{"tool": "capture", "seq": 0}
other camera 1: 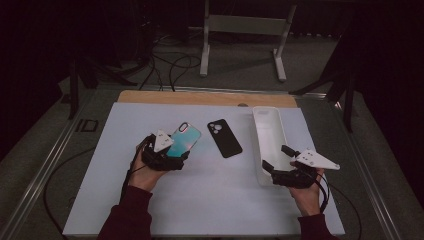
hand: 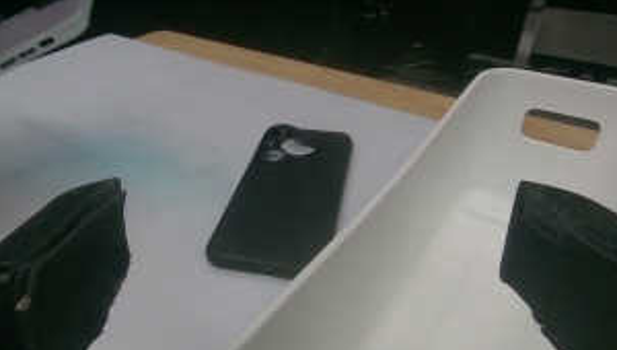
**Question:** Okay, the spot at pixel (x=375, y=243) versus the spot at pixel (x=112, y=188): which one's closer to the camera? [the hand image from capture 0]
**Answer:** The spot at pixel (x=112, y=188).

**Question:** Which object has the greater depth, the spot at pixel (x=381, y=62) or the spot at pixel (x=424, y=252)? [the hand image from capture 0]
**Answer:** The spot at pixel (x=381, y=62).

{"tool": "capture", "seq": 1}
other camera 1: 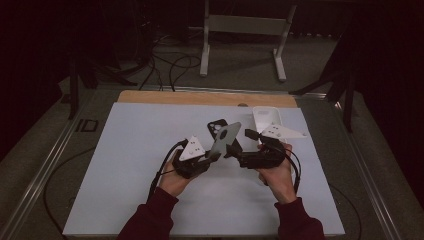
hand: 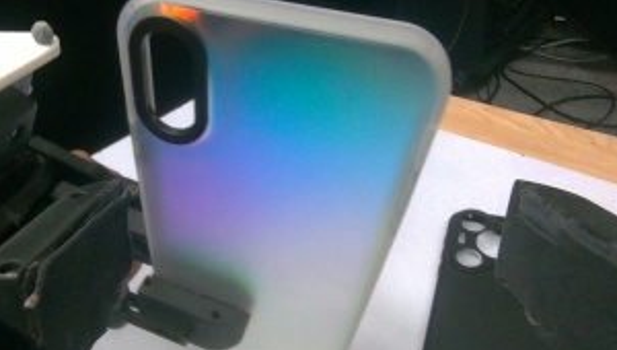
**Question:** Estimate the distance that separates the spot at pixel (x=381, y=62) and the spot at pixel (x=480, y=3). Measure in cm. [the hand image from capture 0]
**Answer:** 51 centimeters.

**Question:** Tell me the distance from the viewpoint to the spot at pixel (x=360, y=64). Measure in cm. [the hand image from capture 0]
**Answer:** 182 centimeters.

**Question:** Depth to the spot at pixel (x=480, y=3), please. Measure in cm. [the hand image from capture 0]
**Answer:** 155 centimeters.

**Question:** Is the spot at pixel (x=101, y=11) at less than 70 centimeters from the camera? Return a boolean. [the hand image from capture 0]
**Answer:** False

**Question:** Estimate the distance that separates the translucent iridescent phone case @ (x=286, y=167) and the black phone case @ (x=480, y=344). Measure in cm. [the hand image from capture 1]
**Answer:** 22 centimeters.

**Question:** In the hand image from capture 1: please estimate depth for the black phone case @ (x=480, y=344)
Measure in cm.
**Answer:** 28 centimeters.

